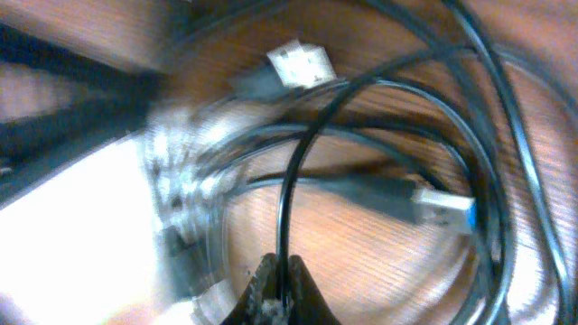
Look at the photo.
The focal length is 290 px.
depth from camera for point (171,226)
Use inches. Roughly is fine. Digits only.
6

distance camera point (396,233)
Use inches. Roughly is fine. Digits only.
4

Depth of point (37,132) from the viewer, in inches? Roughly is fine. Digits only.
4

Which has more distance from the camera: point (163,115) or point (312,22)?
point (163,115)

